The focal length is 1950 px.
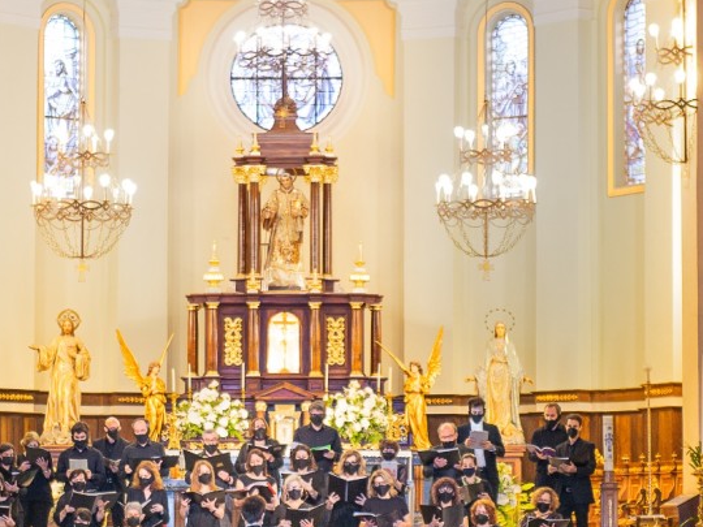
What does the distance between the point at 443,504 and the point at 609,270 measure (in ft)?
27.6

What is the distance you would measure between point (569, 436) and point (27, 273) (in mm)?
8449

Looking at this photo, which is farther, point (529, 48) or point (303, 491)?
point (529, 48)

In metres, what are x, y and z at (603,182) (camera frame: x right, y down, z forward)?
(3.24, -1.04, 25.35)

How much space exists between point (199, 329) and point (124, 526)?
22.4 feet

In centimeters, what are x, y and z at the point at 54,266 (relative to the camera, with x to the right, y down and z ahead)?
(-390, 3, 2550)

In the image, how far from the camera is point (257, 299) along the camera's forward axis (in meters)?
24.5

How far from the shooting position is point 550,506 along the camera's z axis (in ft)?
60.6

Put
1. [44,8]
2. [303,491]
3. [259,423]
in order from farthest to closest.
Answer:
[44,8] → [259,423] → [303,491]

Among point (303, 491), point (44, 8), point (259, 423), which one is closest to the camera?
point (303, 491)

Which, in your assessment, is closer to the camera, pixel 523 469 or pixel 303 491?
pixel 303 491

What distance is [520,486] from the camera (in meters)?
22.2

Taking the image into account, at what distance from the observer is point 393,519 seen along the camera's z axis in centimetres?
1777

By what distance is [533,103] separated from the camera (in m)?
25.9

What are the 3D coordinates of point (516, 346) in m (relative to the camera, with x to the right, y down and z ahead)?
(2.17, 1.10, 25.84)

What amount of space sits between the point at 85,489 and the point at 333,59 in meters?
10.3

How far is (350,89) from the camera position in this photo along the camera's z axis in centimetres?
2706

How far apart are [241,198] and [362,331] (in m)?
2.38

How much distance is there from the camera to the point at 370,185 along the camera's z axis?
88.0 ft

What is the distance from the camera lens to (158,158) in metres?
26.1

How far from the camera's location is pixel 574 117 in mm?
25454

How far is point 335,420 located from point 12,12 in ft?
24.1

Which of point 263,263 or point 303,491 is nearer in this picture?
point 303,491
